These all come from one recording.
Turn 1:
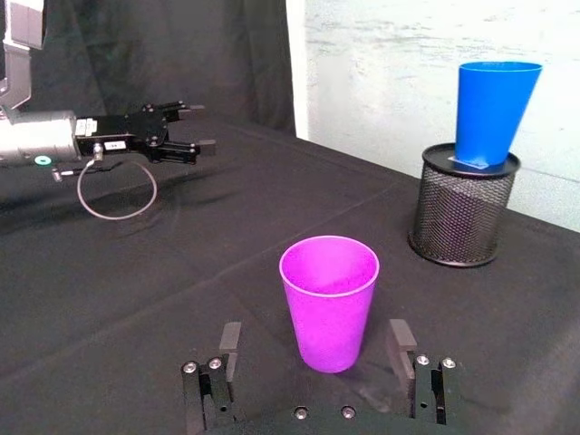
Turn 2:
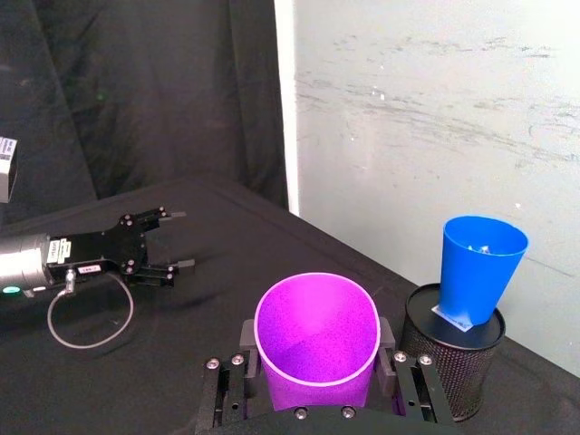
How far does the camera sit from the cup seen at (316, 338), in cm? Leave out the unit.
17.4

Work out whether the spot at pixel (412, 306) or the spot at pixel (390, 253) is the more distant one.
spot at pixel (390, 253)

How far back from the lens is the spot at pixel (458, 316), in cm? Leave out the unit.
31.3

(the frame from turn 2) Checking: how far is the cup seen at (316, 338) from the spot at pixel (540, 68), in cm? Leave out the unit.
57.3

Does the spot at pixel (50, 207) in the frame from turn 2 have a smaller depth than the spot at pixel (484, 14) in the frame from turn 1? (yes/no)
no

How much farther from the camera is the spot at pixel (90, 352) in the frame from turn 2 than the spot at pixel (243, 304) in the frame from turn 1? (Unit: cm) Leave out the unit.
9.7

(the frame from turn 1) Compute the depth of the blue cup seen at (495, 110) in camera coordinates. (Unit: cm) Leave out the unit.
29.4

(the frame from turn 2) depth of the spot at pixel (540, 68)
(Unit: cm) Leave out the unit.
52.3

